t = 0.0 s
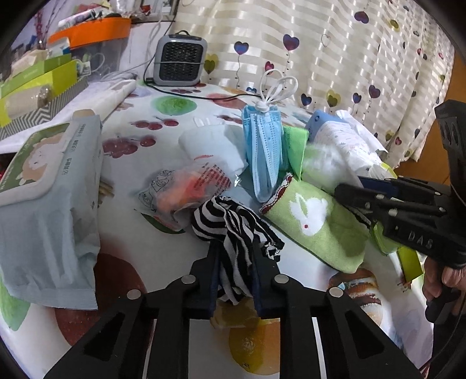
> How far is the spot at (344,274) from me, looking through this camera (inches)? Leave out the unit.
5.6
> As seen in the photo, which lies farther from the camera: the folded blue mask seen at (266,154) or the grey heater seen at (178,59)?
grey heater
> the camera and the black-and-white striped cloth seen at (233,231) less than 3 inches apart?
No
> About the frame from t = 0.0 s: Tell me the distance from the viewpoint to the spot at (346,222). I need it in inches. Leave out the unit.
5.8
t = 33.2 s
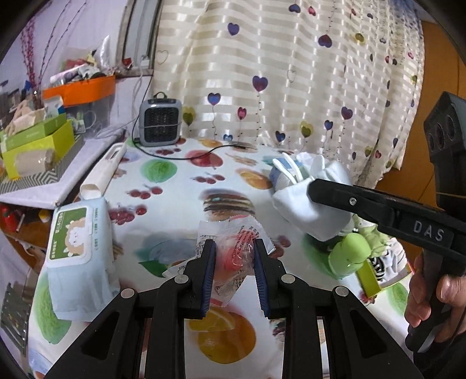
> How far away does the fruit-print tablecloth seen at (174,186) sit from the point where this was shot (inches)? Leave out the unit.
13.3
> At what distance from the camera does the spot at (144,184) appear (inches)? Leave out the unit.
12.8
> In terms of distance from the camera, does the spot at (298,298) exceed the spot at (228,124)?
No
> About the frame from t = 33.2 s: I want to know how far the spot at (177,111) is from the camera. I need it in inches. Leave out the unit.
16.6
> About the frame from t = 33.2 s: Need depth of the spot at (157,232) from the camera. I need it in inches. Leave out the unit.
9.8
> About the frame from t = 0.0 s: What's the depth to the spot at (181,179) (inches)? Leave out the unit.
4.9
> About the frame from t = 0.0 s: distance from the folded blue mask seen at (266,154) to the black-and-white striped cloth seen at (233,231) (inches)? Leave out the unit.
2.8
